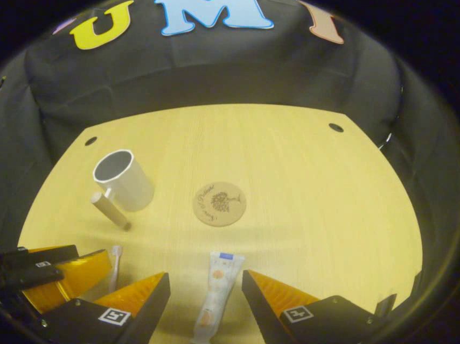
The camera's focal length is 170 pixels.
How far apart, point to point, are the white toothpaste tube at (x=225, y=262) and the round cork coaster at (x=218, y=200)?
From the white toothpaste tube at (x=225, y=262) to the round cork coaster at (x=218, y=200) it is 135 mm.

Find the true width of the round cork coaster at (x=218, y=200).
The width across the round cork coaster at (x=218, y=200) works out to 96 mm.

